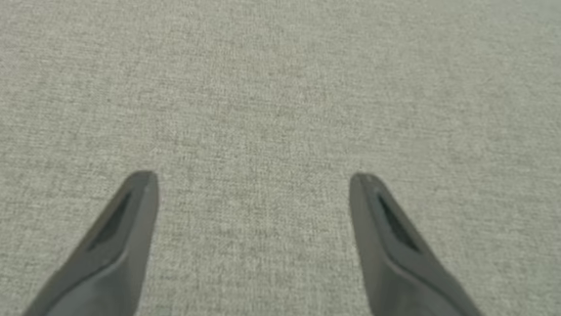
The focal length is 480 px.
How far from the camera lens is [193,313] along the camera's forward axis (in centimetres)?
13.1

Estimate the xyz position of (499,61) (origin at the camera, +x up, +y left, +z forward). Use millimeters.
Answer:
(51, -114, 255)

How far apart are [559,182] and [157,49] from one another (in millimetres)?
176

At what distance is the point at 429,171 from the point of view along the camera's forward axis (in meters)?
0.19

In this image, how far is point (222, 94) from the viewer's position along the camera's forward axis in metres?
0.20

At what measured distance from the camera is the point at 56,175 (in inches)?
5.99

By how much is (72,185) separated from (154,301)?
5.0cm

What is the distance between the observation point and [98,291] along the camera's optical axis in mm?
73

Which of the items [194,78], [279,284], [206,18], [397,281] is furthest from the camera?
[206,18]

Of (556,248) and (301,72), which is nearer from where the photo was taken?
(556,248)

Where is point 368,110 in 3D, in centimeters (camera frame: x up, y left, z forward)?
(2.1, -3.8, 20.5)

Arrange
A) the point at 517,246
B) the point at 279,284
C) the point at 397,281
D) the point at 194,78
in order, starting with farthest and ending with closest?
the point at 194,78 → the point at 517,246 → the point at 279,284 → the point at 397,281

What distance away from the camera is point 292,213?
16.1 cm

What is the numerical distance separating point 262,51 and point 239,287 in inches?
4.74

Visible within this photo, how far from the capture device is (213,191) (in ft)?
0.53

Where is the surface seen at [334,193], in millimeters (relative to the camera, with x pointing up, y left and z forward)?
(-12, -19, 170)

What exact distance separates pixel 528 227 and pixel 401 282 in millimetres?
120

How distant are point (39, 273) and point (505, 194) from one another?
165mm

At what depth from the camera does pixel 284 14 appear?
0.822 ft

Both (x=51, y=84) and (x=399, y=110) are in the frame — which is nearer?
(x=51, y=84)

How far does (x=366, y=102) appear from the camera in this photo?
20.9 cm

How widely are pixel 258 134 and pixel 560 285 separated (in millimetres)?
115

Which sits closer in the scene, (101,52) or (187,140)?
(187,140)
